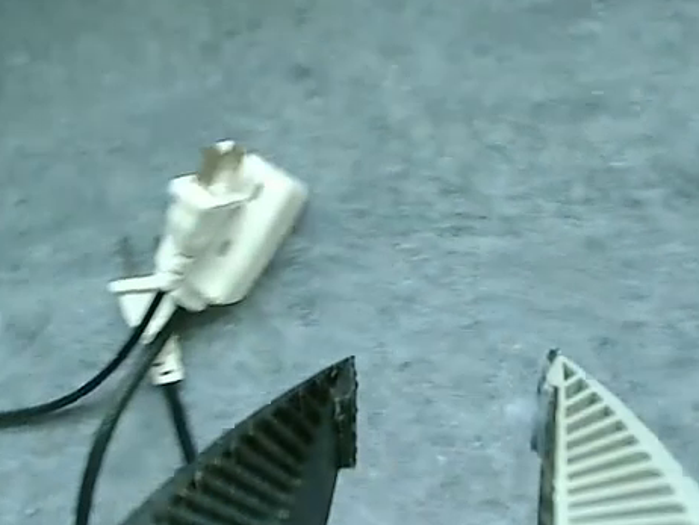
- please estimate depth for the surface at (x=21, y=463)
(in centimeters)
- The depth is 25.5 cm.
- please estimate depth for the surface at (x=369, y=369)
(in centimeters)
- The depth is 22.5 cm.
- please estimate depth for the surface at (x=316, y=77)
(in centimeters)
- The depth is 22.8 cm.
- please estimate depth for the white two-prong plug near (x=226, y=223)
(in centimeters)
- The depth is 21.0 cm.
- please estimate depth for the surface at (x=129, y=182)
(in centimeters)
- The depth is 24.3 cm.
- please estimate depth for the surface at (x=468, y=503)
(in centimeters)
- The depth is 21.9 cm.
